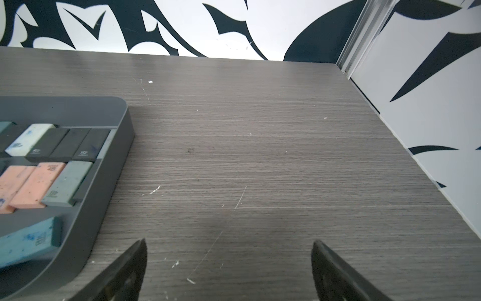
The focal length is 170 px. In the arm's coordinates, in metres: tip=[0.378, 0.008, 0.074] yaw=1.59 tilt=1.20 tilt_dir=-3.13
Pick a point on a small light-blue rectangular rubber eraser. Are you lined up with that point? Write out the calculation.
Small light-blue rectangular rubber eraser: at (35, 239)
Where the gripper would land if lowered straight down: (231, 270)
Offset right in the picture ≈ -0.168 m
Offset up in the picture ≈ 0.016 m
Picture right, in the arm's axes = (cos(yaw), sin(yaw)) = (cos(1.59), sin(1.59)) = (-0.019, 1.000)
Picture up, in the arm's axes = (-sin(yaw), cos(yaw)) = (-1.000, -0.019)
Move = offset right · picture right + offset up · picture up = -0.168 · (-0.019, 1.000) + 0.016 · (-1.000, -0.019) = (-0.013, -0.168) m
New position = tip + move = (0.378, 0.008) + (-0.013, -0.168) = (0.365, -0.160) m
Length of the move = √((-0.013)² + (-0.168)²) = 0.169 m
Lined up (within 0.02 m)? 0.169 ≥ 0.02, so no
